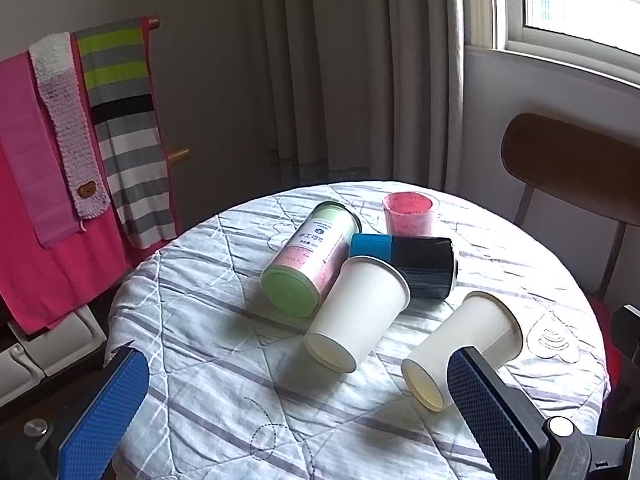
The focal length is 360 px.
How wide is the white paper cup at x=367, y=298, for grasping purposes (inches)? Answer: About 2.3 inches.
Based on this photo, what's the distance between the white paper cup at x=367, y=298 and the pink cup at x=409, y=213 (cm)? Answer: About 16.5 centimetres.
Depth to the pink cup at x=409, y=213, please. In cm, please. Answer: About 41.9 centimetres.
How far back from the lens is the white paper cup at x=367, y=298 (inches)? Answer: About 11.8 inches.
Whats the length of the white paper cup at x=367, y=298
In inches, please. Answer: About 4.1 inches.
